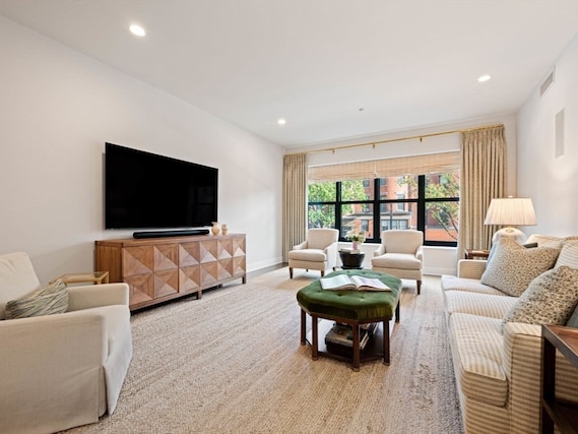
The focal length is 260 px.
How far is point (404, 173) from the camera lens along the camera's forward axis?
16.2ft

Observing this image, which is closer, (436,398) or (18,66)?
(436,398)

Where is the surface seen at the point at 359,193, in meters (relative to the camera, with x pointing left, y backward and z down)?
(-1.49, -5.60, -0.50)

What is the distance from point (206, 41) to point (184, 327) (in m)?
2.71

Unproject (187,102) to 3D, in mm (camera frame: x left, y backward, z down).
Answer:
(1469, -3852, -1666)

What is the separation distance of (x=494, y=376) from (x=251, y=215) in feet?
14.6

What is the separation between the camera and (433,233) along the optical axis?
4879mm

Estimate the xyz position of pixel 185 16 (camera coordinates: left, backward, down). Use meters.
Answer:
(0.85, -2.20, -1.65)

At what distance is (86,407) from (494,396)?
1.89 meters

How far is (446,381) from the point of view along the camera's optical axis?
1.68 metres

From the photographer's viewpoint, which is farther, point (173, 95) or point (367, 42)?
point (173, 95)

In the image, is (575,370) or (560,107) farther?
(560,107)

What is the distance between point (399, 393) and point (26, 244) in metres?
3.21

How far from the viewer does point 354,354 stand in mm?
1831

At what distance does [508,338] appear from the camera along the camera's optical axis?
108cm

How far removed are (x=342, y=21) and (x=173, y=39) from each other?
1554mm

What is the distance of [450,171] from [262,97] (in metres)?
3.42

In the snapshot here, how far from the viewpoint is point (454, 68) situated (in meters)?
2.91

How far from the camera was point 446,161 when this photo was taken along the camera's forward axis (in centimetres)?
460

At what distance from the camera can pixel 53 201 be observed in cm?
256

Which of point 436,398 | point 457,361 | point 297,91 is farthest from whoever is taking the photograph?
point 297,91

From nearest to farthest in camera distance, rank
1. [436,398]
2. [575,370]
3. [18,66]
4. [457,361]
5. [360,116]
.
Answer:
[575,370]
[457,361]
[436,398]
[18,66]
[360,116]

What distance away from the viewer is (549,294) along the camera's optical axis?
1.22m
